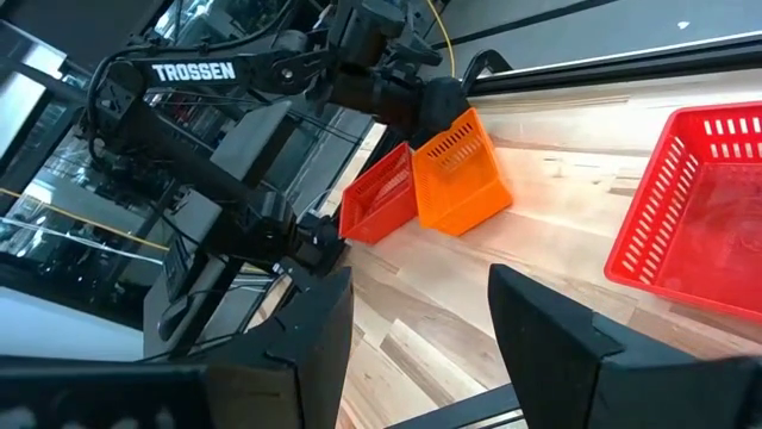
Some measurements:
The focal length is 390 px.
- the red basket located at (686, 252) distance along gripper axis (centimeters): 18
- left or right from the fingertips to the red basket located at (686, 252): right
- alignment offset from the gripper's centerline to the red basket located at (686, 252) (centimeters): right by 22; down by 8
